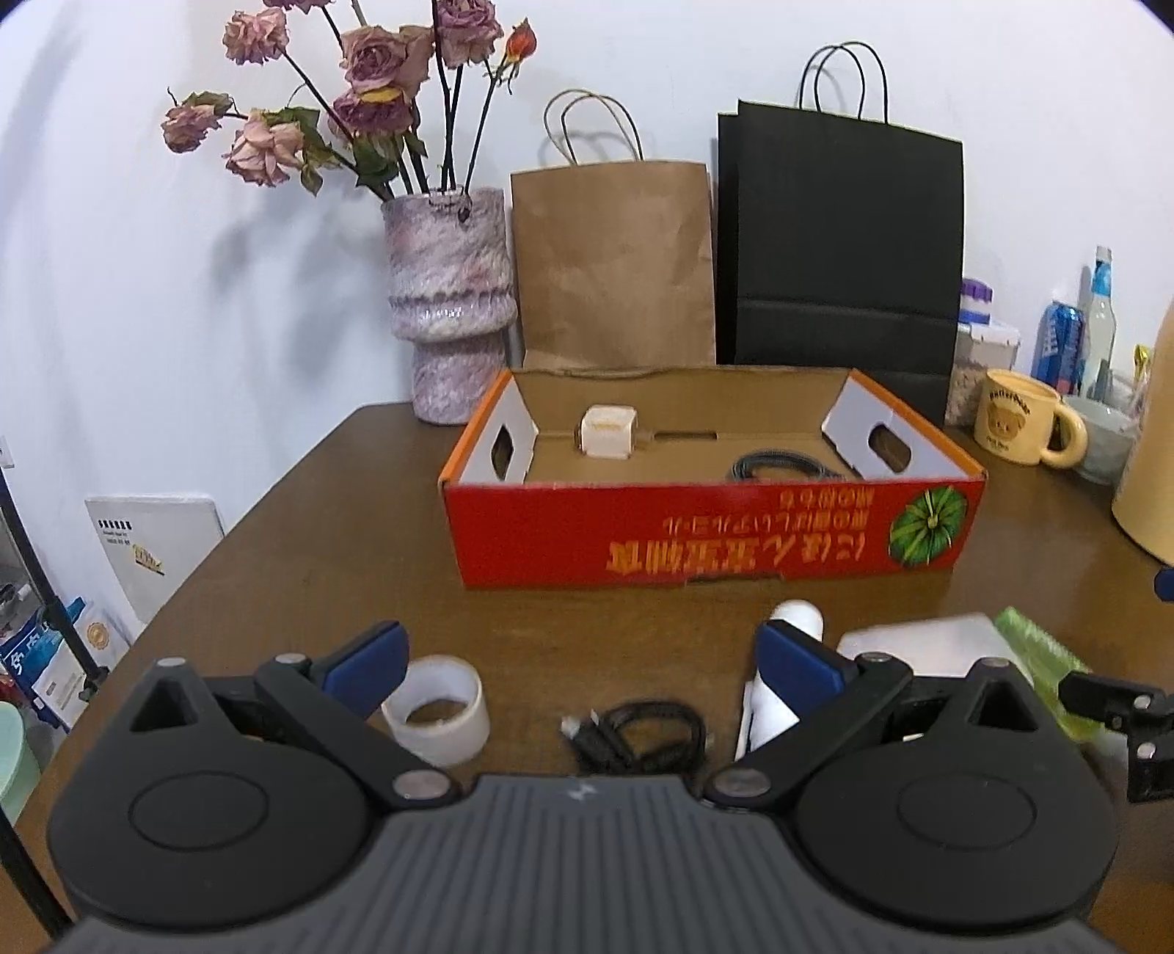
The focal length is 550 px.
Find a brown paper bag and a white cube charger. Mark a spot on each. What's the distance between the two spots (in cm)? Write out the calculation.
Brown paper bag: at (613, 265), depth ~ 51.6 cm
White cube charger: at (607, 434), depth ~ 45.8 cm
Offset in the image plane ~ 17.8 cm
Depth offset = 51.6 - 45.8 = 5.8 cm
Total distance = sqrt(offset in the image plane**2 + depth offset**2) = sqrt(17.8**2 + 5.8**2) = 18.7 cm
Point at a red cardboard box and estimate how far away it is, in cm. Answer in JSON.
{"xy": [705, 533], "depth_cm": 29.1}
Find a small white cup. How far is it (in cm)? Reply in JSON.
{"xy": [437, 707], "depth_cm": 23.6}
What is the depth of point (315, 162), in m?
0.395
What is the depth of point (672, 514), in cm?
28.5
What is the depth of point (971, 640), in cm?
19.8
